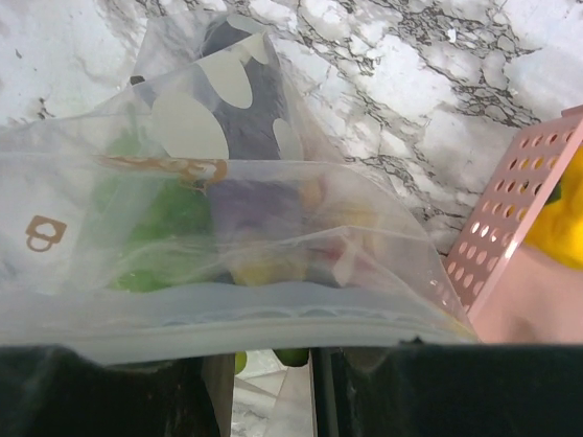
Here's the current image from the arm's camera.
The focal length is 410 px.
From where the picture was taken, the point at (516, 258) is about 28 cm away.
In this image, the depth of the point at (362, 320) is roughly 9 cm.
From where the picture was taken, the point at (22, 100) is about 28 cm away.
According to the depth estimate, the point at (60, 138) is 29 cm from the camera.
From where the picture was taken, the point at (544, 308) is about 28 cm away.
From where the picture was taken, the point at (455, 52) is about 26 cm away.
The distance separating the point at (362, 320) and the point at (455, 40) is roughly 24 cm.
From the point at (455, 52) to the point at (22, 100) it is 29 cm.
